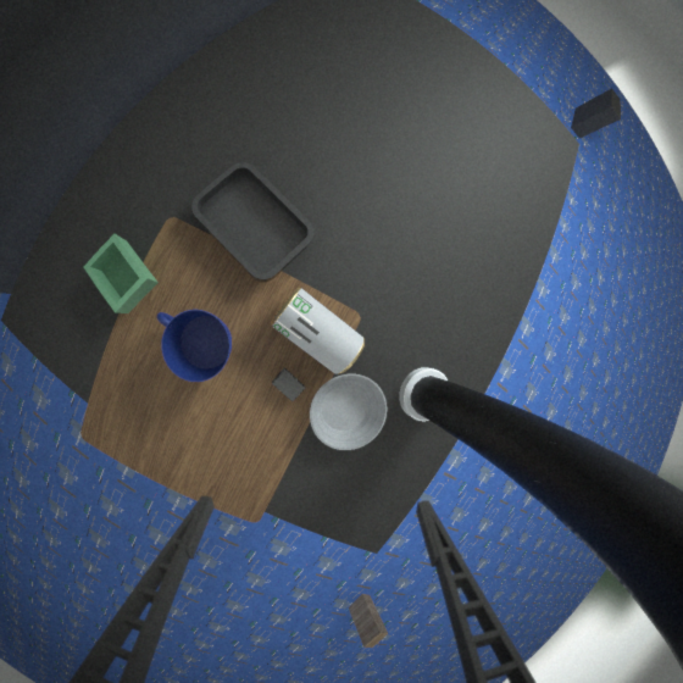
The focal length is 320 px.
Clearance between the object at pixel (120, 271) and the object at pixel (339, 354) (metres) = 0.185
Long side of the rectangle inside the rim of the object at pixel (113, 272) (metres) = 0.074
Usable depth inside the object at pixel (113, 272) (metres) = 0.038
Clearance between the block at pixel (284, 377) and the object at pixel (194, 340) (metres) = 0.073
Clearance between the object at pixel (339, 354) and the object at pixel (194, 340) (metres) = 0.058
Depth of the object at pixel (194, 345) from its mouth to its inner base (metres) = 0.073
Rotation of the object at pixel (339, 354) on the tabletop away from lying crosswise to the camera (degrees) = 38
